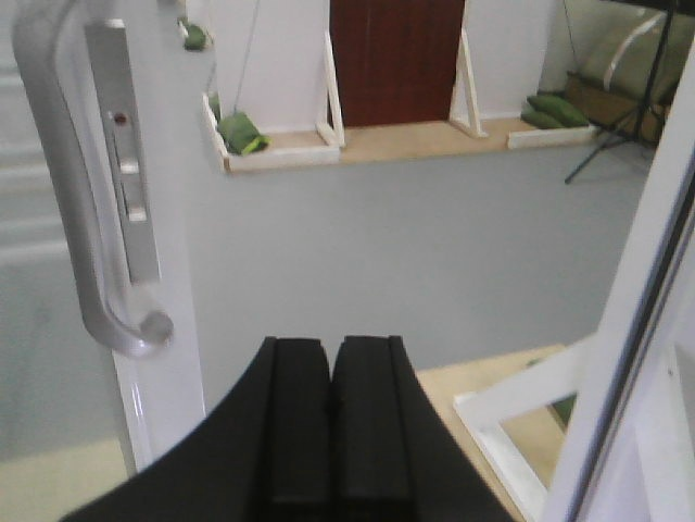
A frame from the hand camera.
<question>Pixel x=586, y=495 vs the narrow lock plate at x=125, y=163: is the first one nearer the camera?</question>
<answer>no</answer>
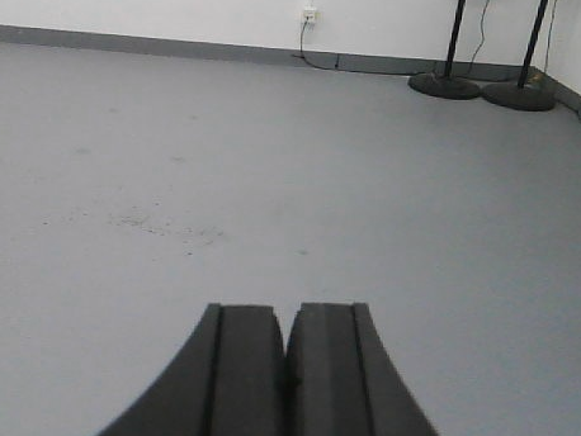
<question>The socket at x=308, y=14 vs pixel x=235, y=326: is the first one nearer the camera?</question>
<answer>no</answer>
